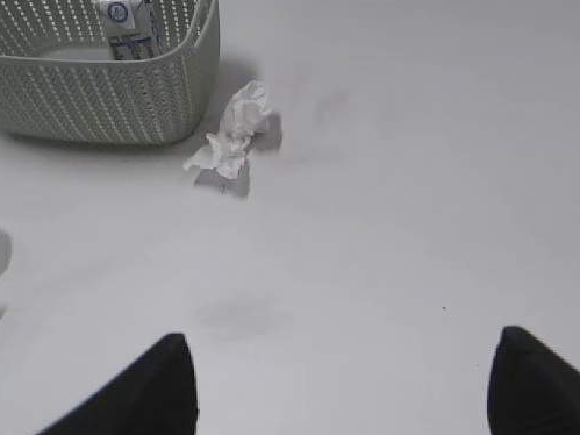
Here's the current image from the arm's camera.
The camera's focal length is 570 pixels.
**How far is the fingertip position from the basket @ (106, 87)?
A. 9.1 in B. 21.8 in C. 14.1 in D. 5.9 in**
C

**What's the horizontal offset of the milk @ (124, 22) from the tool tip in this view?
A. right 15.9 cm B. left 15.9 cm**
B

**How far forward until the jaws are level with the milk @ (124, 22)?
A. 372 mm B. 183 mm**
A

